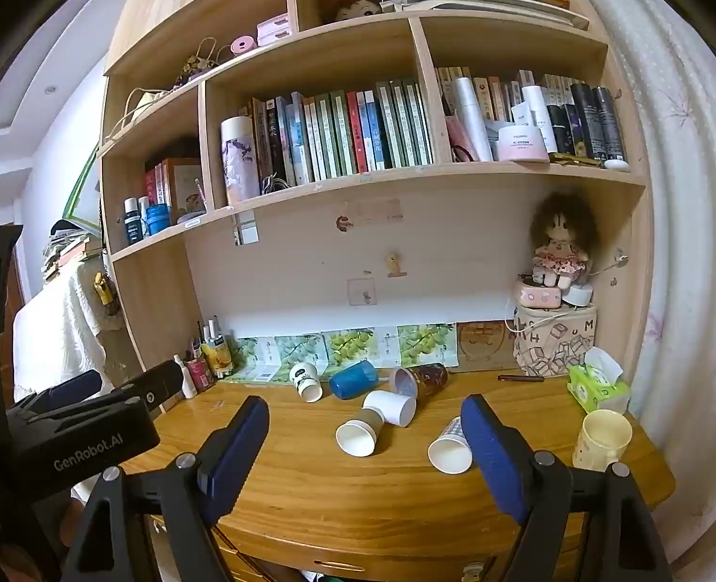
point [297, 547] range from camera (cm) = 29.7
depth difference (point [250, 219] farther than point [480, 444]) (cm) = 68.7
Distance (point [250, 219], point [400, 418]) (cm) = 64.3
